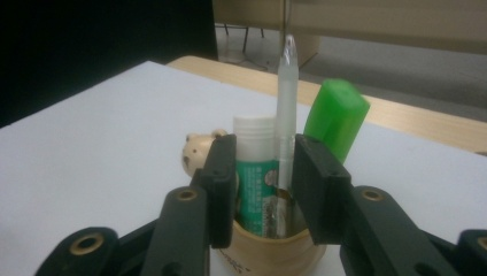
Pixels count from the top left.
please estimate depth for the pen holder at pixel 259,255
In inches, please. 4.8 in.
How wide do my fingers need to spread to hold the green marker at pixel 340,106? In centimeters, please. 2.2 cm.
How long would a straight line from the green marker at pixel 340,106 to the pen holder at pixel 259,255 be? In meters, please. 0.080 m.
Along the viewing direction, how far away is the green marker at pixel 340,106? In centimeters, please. 10.2 cm.
